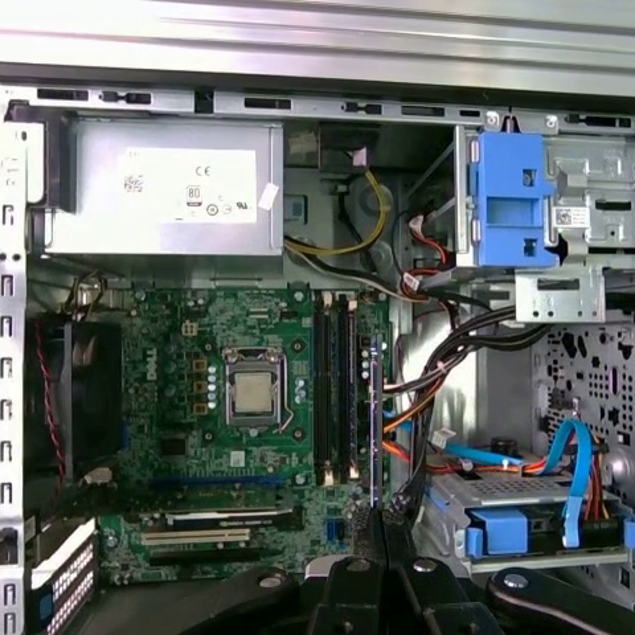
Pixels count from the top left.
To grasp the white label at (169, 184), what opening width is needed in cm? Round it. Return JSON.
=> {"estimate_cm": 4}
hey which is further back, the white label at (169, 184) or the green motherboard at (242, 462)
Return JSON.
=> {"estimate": "green motherboard"}
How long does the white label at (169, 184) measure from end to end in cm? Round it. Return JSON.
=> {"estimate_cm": 8}
